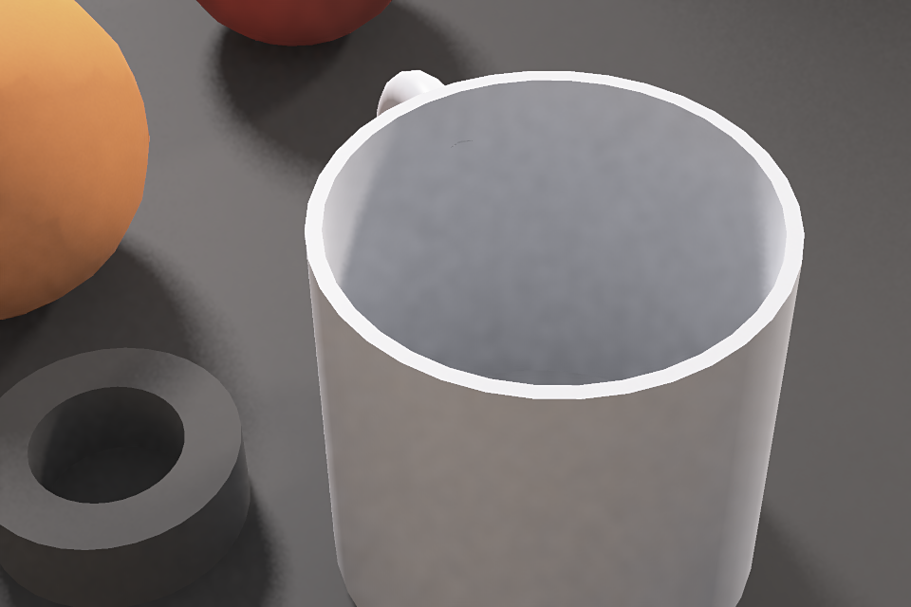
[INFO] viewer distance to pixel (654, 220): 353 mm.
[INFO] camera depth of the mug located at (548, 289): 375 mm.
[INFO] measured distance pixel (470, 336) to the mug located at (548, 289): 20 mm.
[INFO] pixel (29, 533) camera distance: 342 mm.
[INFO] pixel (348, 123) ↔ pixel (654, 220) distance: 135 mm.
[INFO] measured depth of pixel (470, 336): 381 mm.
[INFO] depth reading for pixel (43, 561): 344 mm.
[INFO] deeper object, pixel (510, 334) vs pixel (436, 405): Pixel (510, 334).
